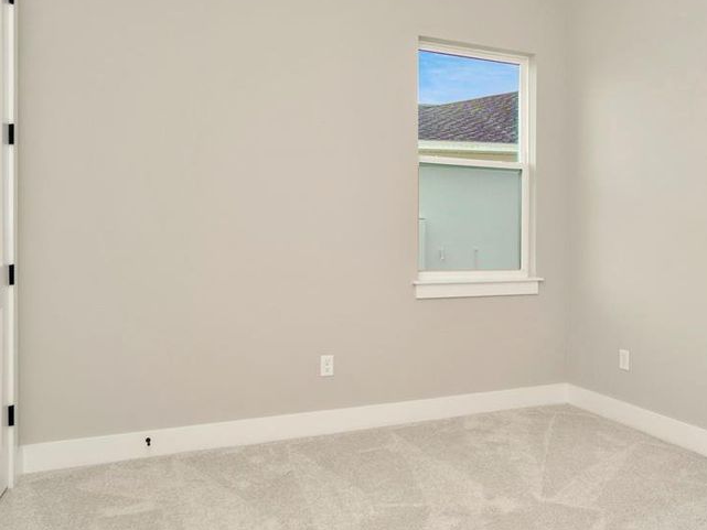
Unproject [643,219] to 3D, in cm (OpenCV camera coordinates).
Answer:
(172, -27, 310)

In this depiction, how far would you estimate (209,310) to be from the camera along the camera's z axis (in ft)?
9.95

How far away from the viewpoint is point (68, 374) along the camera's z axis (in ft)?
9.38

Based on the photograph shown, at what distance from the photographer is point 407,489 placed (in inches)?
96.3

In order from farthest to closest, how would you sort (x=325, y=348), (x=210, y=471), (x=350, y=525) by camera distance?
(x=325, y=348), (x=210, y=471), (x=350, y=525)

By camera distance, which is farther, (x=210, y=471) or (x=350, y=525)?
(x=210, y=471)

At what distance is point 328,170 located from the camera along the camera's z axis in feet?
10.5

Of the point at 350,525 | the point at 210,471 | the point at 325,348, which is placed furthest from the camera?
the point at 325,348

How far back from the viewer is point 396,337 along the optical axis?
11.0 feet

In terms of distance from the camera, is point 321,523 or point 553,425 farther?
point 553,425

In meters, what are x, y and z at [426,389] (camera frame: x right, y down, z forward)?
(0.46, 0.78, 3.42)

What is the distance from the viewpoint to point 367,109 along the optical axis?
324 cm

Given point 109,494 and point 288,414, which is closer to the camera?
point 109,494

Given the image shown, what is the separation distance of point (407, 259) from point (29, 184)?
6.55 ft

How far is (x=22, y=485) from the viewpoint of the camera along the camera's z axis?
267cm

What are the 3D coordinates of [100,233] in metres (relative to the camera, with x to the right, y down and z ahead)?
(-1.25, -0.16, 2.87)

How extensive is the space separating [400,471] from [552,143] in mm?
2370

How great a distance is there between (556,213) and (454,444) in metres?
1.74

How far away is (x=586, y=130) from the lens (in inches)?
138

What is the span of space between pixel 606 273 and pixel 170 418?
2698 millimetres

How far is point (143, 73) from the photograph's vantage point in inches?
114

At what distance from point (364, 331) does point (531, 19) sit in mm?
2365

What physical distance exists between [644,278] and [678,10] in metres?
1.51
